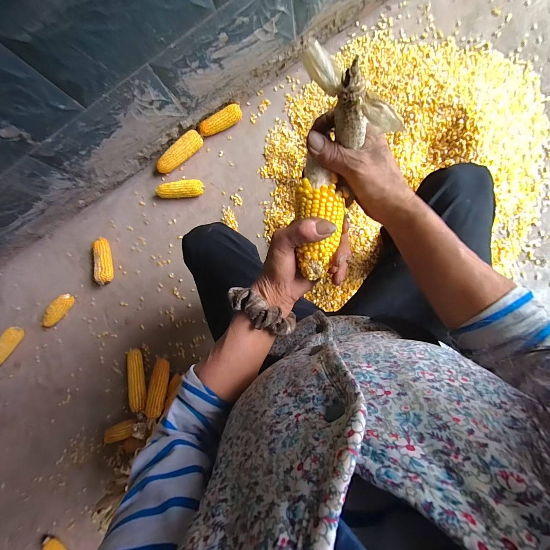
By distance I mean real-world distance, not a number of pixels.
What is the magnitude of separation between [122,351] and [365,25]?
143.4 cm

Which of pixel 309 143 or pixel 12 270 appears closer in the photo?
pixel 309 143

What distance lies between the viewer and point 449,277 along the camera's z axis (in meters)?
0.259

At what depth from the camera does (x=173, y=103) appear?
78.1 cm

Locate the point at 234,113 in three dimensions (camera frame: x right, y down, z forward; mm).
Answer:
(-139, -553, 896)

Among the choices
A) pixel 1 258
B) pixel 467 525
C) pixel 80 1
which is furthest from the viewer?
pixel 1 258

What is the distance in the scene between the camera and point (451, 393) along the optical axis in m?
0.152

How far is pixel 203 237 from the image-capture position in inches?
18.94

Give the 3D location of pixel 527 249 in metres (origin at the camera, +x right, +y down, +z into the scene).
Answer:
(0.777, -0.079, 0.805)

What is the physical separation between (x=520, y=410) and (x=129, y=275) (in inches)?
43.58

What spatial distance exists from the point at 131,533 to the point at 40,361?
4.014ft

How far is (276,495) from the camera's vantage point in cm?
12.5

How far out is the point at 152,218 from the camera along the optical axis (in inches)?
38.81

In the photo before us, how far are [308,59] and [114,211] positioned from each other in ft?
3.381

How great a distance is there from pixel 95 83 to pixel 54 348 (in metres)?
0.965

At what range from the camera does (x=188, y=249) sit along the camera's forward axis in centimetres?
49.4

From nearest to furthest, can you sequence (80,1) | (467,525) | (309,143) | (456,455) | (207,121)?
(467,525)
(456,455)
(309,143)
(80,1)
(207,121)

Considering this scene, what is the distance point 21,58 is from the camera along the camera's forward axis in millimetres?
528

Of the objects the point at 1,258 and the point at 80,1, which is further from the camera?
the point at 1,258

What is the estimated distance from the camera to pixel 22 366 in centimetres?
105.9

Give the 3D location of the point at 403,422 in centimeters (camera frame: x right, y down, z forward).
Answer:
(6.8, 7.8, 13.9)

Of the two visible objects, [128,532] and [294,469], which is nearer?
[294,469]

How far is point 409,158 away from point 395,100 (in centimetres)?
17.9
